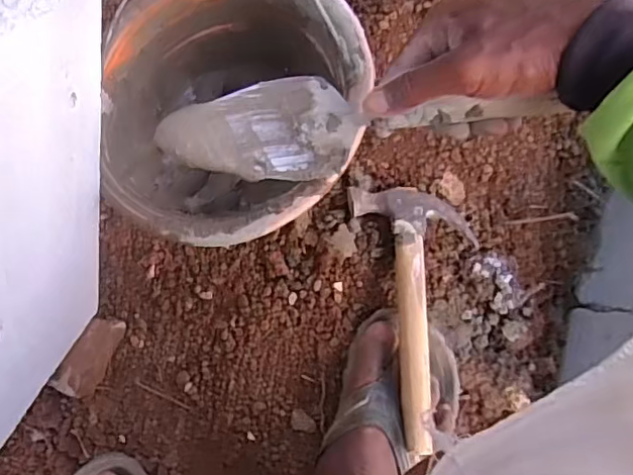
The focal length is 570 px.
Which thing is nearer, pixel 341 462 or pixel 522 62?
pixel 522 62

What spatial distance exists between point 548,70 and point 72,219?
0.35 meters

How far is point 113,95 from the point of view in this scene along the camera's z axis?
1.695ft

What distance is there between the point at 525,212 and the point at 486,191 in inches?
2.48

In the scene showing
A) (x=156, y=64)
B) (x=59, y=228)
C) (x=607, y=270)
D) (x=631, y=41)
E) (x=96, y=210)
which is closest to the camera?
(x=631, y=41)

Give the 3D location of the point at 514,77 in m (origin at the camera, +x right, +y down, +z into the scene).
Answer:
(0.107, -0.090, 0.340)

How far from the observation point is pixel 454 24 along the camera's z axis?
14.19 inches

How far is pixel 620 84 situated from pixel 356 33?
0.21 meters

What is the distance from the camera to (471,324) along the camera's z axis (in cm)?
64.3

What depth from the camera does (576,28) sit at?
327 mm

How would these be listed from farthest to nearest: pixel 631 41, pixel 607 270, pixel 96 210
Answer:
1. pixel 607 270
2. pixel 96 210
3. pixel 631 41

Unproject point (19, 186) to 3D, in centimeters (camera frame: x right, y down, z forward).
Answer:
(-19.5, -3.3, 34.5)

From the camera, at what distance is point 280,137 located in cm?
41.6

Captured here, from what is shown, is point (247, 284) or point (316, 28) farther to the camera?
point (247, 284)

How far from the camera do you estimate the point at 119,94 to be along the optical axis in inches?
20.56

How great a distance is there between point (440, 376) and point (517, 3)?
376 millimetres

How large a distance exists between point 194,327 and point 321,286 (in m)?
0.15

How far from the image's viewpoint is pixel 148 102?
1.825 ft

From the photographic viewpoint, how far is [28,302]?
412 millimetres

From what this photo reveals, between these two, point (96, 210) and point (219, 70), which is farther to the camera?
point (219, 70)

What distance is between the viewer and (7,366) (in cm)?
40.9

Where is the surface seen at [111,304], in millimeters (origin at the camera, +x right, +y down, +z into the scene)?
(-230, 76, 612)

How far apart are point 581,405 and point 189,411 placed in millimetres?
452
